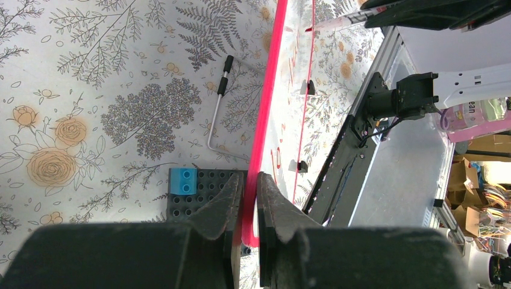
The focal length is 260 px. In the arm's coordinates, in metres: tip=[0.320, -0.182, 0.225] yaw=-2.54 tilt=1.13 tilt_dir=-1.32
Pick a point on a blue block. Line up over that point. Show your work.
Blue block: pixel (183, 176)
Going straight down, the gripper lands at: (152, 180)
Gap right in the image ≈ 0.028 m
Gap up in the image ≈ 0.006 m
Image right, in the arm's axes = (cos(yaw), sin(yaw)) = (cos(-2.54), sin(-2.54)) = (-0.824, -0.566)
Image up, in the arm's axes = (-sin(yaw), cos(yaw)) = (0.566, -0.824)
Move = gap right * image right + gap up * image up = 0.028 * (-0.824, -0.566) + 0.006 * (0.566, -0.824) = (-0.020, -0.021) m
Target = tip + move = (0.320, -0.182) + (-0.020, -0.021) = (0.300, -0.203) m
Distance to move = sqrt((-0.020)^2 + (-0.021)^2) = 0.029 m
Lined up already (within 0.02 m)? 0.029 >= 0.02, so no
